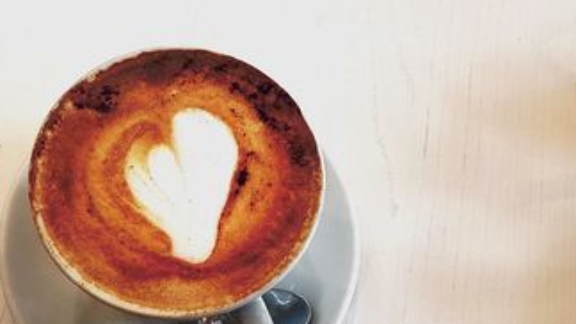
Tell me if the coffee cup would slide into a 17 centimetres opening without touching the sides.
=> Yes.
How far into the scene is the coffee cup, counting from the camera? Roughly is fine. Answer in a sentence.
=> It's roughly 44 centimetres from the lens.
